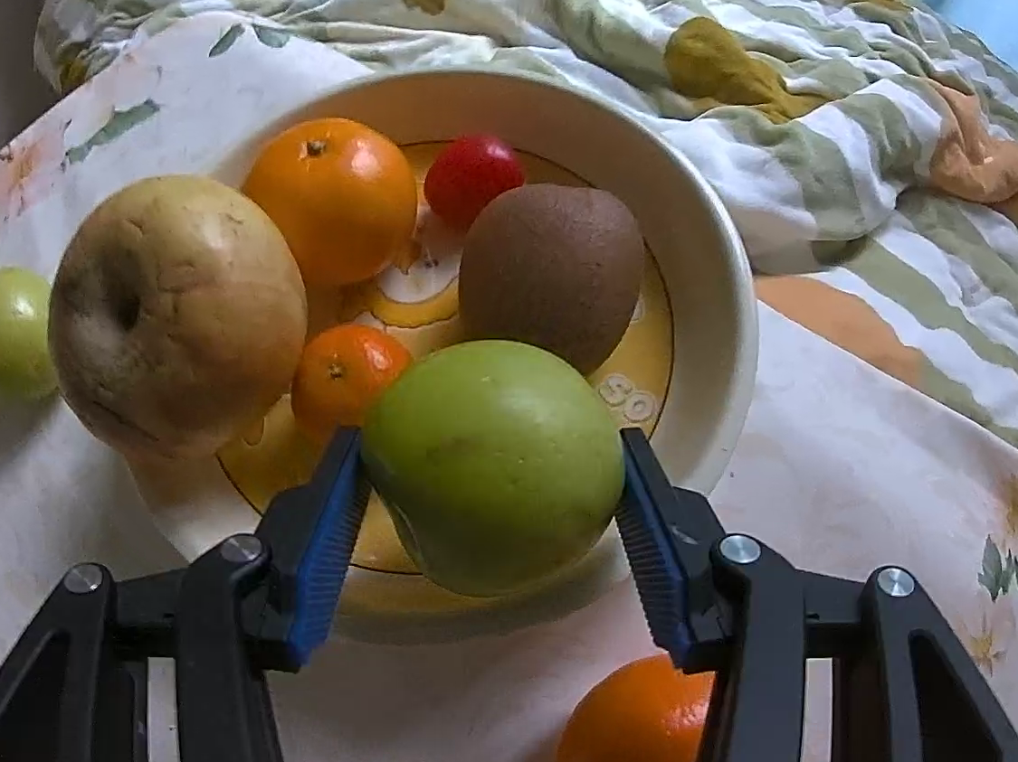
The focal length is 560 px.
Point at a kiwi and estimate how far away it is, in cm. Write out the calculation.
Position in the image: (552, 272)
Edges: (462, 242), (639, 296)
Apparent span = sqrt((639 - 462)^2 + (296 - 242)^2) = 185 px
Physical span ≈ 5.2 cm
Distance from the camera = focal length * physical span / apparent span = 560 * 5.2 / 185 = 15.7 cm
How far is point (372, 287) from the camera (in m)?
0.19
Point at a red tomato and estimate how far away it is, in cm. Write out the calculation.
Position in the image: (474, 176)
Edges: (431, 208), (507, 145)
Apparent span = sqrt((507 - 431)^2 + (208 - 145)^2) = 99 px
Physical span ≈ 3.5 cm
Distance from the camera = focal length * physical span / apparent span = 560 * 3.5 / 99 = 19.8 cm
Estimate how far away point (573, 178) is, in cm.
20.7
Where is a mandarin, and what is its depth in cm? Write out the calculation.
Position in the image: (349, 375)
Edges: (300, 426), (379, 328)
Apparent span = sqrt((379 - 300)^2 + (426 - 328)^2) = 126 px
Physical span ≈ 3.4 cm
Distance from the camera = focal length * physical span / apparent span = 560 * 3.4 / 126 = 15.1 cm
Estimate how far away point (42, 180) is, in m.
0.25
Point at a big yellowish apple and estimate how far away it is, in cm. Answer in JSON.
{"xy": [177, 306], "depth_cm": 10.3}
